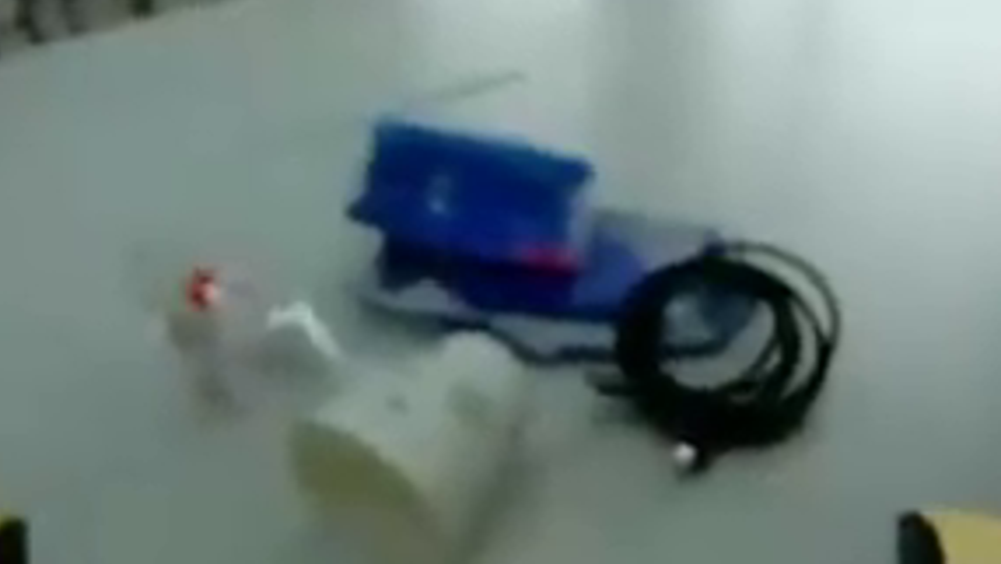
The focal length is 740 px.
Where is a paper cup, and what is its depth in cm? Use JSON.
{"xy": [404, 457], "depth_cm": 23.5}
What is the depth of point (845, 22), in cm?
87.7
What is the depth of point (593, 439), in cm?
31.2
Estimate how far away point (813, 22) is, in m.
0.876
